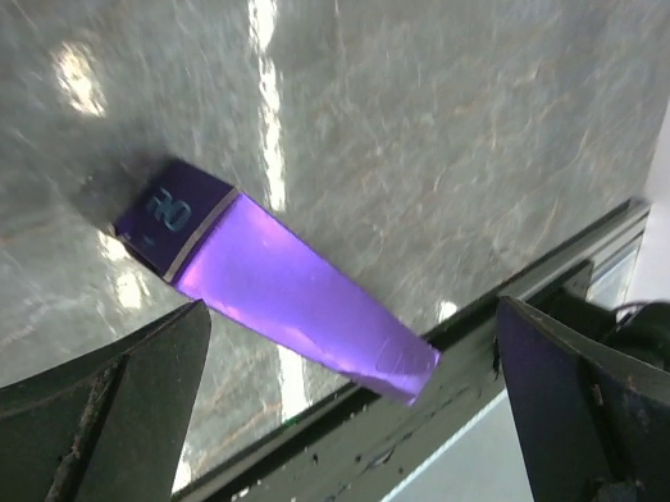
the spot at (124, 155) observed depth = 19 cm.
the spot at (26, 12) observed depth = 16 cm.
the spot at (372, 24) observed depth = 25 cm.
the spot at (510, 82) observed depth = 35 cm.
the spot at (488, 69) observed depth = 33 cm.
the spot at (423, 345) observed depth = 29 cm.
